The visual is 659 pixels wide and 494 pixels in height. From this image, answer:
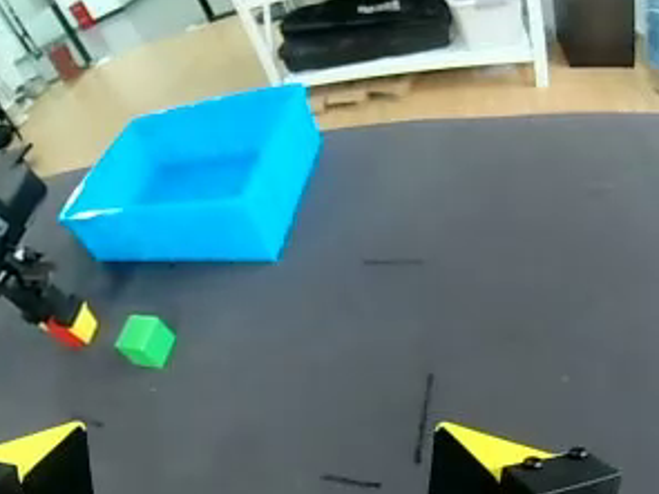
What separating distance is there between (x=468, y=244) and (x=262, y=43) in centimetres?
173.4

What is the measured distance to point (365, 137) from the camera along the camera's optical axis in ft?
1.542

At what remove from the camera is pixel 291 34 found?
6.109 feet

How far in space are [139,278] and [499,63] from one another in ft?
5.414

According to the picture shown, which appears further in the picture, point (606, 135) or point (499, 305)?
point (606, 135)

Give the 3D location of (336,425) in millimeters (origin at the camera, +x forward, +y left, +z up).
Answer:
(276, -6, -109)

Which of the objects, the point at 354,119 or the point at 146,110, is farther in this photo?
the point at 146,110

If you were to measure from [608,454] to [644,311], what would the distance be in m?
0.099

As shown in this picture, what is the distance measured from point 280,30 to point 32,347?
1812 millimetres

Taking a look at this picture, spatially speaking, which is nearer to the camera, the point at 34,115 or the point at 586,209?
the point at 586,209

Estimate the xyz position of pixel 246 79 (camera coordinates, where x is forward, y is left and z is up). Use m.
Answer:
(2.311, 0.410, 0.869)

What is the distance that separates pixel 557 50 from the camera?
1.779 m

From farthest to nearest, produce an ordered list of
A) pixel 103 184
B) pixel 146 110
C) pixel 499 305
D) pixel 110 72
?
pixel 110 72, pixel 146 110, pixel 103 184, pixel 499 305

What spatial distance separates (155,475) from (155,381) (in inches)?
3.13

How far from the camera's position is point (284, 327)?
0.340m

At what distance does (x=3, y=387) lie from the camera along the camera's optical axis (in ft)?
1.246

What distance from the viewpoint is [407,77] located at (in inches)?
72.41

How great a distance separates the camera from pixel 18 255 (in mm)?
305

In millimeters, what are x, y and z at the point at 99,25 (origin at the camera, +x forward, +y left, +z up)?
(3505, 1972, 2001)

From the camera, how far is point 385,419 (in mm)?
271

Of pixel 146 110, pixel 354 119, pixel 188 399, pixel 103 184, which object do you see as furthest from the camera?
pixel 146 110

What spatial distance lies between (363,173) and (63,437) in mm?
374

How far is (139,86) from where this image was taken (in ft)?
9.285
